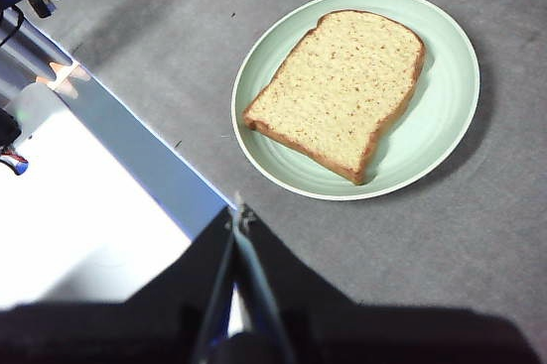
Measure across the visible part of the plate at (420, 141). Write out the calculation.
Real size ≈ 19.7 cm
Edge pixels: (232, 94), (478, 94)
Size in the image = 478 − 232 = 246 px
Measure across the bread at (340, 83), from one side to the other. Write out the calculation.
Real size ≈ 11.1 cm
Edge pixels: (288, 54), (398, 117)
Size in the image = √((398 − 288)² + (117 − 54)²) = 127 px
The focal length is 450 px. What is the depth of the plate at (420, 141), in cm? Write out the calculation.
Distance = focal length × real size / size in the image = 450 × 19.7 / 246 = 36.0 cm
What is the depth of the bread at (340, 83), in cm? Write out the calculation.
Distance = focal length × real size / size in the image = 450 × 11.1 / 127 = 39.3 cm
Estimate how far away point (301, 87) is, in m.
0.384
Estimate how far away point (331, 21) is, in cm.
40.5
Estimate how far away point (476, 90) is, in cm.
32.5
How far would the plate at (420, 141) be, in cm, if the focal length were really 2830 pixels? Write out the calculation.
Distance = focal length × real size / size in the image = 2830 × 19.7 / 246 = 226.6 cm
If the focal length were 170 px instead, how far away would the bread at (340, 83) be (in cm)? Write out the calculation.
Distance = focal length × real size / size in the image = 170 × 11.1 / 127 = 14.9 cm
